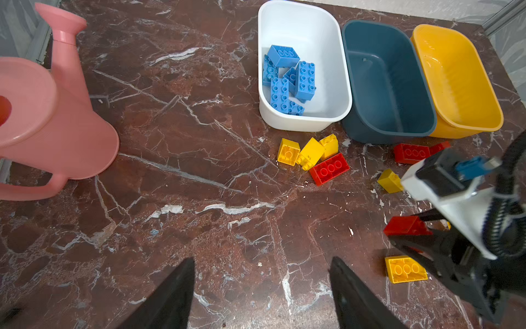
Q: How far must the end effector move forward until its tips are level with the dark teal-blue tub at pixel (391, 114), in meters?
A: Around 0.343 m to go.
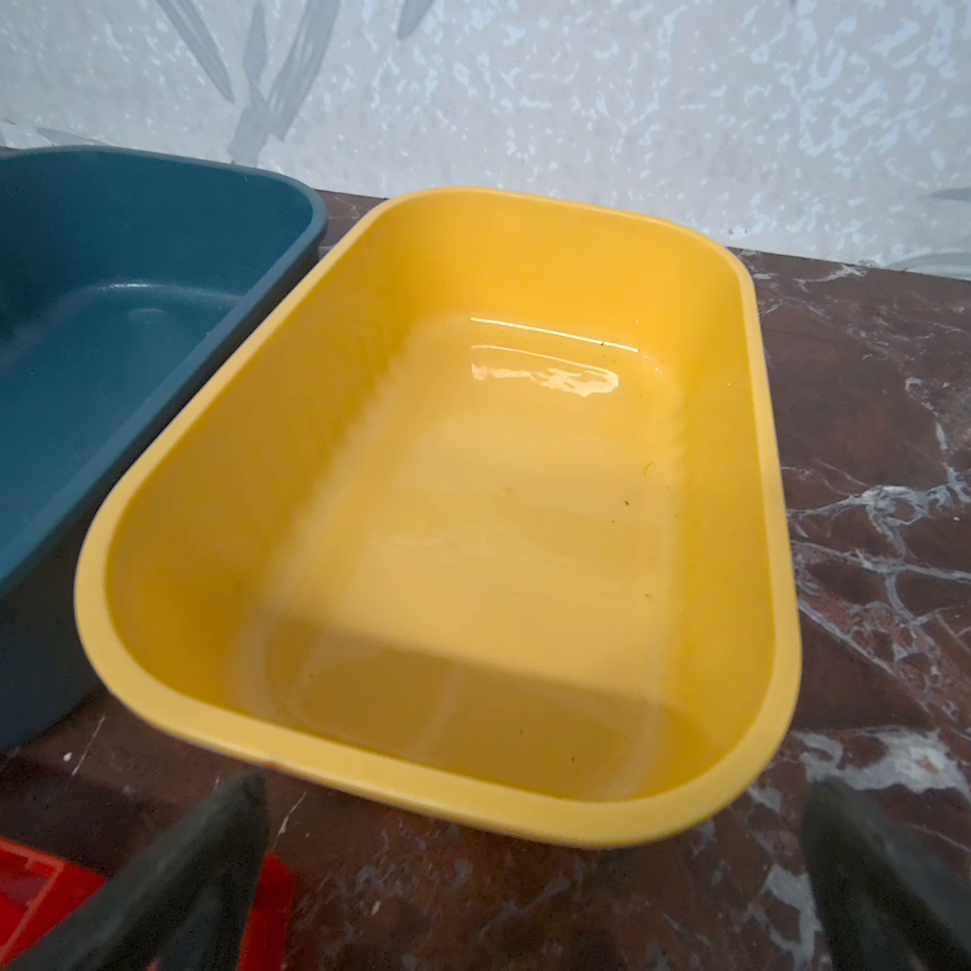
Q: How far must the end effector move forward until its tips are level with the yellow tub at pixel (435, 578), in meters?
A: Around 0.100 m to go.
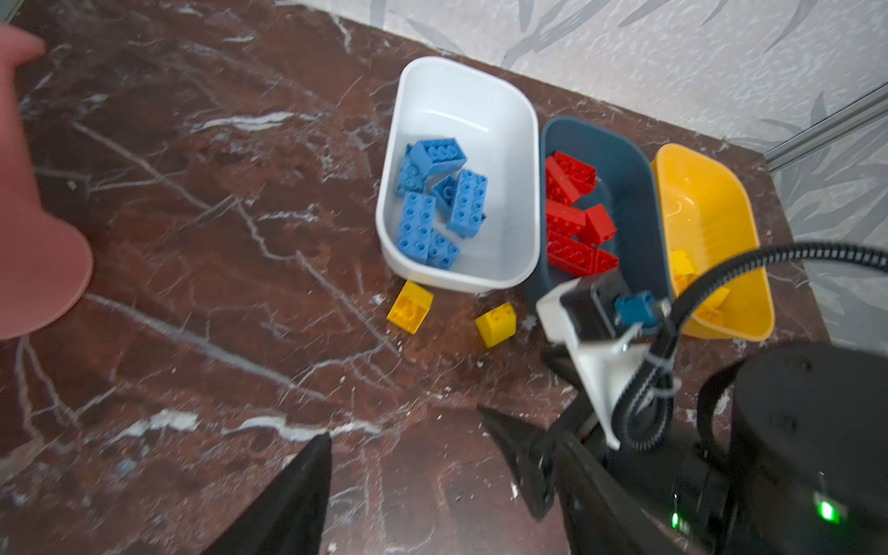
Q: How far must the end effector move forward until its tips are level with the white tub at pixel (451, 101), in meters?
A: Around 0.373 m to go.
